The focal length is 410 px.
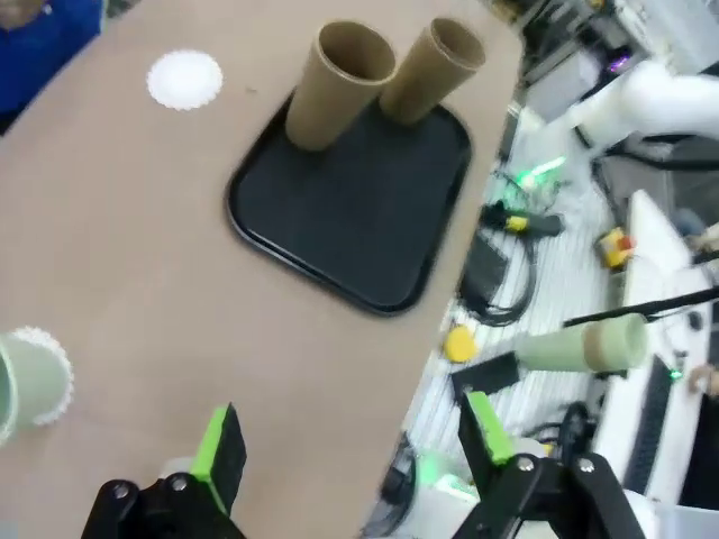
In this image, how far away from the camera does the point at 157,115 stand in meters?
0.42

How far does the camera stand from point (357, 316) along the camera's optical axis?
46.1 centimetres

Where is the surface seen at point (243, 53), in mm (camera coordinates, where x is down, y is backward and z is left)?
(-296, -479, 155)

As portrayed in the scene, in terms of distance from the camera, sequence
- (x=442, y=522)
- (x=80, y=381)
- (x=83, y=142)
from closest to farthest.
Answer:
(x=80, y=381), (x=83, y=142), (x=442, y=522)

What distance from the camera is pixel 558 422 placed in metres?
0.70

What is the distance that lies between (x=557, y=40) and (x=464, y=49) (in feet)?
6.76

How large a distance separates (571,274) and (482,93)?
0.46m

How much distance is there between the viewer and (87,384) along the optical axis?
0.33 meters

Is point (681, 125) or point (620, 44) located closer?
point (681, 125)

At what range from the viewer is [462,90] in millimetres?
626

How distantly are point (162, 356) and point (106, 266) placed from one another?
11.0 cm

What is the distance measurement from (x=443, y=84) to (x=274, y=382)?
39.1 cm

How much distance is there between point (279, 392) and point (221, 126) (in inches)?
12.28

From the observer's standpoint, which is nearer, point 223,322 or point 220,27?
point 223,322

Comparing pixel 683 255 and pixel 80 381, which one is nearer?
pixel 80 381

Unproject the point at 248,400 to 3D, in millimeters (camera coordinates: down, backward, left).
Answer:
(130, -394, 112)

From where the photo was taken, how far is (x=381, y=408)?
446mm

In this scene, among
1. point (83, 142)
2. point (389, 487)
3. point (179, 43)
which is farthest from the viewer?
point (389, 487)

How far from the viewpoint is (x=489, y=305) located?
0.71 meters

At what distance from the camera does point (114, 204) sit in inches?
14.86

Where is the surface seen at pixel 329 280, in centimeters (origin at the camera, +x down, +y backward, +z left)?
(0.8, -45.1, 3.1)

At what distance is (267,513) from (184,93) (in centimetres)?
49.2

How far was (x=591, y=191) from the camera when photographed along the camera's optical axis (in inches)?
37.58
